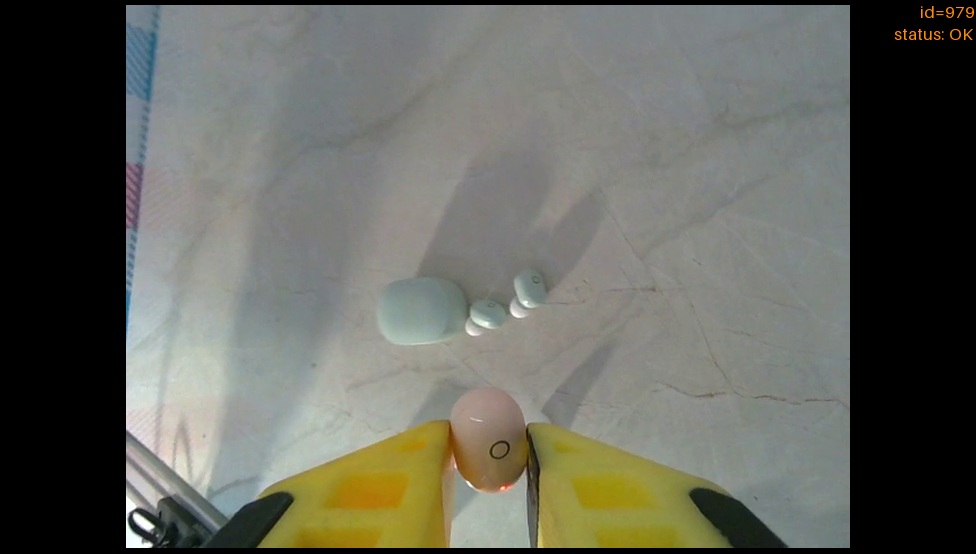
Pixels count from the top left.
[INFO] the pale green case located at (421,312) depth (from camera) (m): 0.26
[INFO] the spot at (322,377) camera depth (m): 0.35
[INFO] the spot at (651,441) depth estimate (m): 0.21
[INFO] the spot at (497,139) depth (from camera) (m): 0.27
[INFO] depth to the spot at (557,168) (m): 0.25
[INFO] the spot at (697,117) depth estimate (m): 0.21
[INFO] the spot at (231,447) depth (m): 0.42
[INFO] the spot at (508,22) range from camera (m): 0.27
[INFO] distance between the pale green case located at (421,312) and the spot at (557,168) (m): 0.11
